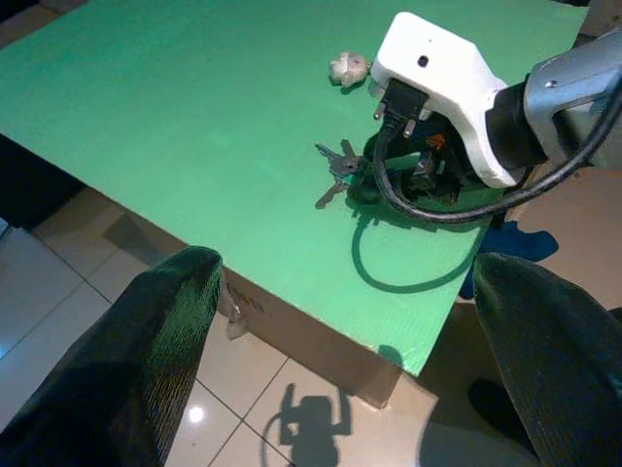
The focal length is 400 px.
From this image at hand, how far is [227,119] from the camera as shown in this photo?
0.365 metres

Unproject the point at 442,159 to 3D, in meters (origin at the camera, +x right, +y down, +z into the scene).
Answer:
(0.075, -0.044, 0.230)

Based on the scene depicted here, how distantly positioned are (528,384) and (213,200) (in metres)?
0.270

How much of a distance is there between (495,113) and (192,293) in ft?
0.594

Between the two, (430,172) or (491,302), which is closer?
(491,302)

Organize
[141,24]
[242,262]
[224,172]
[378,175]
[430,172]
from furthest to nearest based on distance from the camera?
[141,24] → [224,172] → [242,262] → [430,172] → [378,175]

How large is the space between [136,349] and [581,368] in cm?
6.9

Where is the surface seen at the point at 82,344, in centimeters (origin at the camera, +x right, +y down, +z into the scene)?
(-3.7, 1.7, 6.2)

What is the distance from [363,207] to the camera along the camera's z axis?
11.63 inches

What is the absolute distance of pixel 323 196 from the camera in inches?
12.00

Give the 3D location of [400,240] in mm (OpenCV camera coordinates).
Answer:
(61, 4, 278)

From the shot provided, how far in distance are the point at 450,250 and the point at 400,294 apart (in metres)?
0.049

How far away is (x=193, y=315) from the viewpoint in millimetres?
82

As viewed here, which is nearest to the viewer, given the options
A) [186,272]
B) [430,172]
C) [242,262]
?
[186,272]

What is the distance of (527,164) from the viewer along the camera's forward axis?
0.208m

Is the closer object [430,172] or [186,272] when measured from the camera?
[186,272]

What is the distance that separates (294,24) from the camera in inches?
17.76

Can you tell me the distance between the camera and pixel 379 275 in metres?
0.264

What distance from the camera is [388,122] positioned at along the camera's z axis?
19.2 cm

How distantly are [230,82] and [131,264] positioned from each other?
24.56 inches

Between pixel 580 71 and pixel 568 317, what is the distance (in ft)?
0.504

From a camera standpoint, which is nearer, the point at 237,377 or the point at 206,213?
the point at 206,213

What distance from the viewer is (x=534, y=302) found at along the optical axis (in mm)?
75
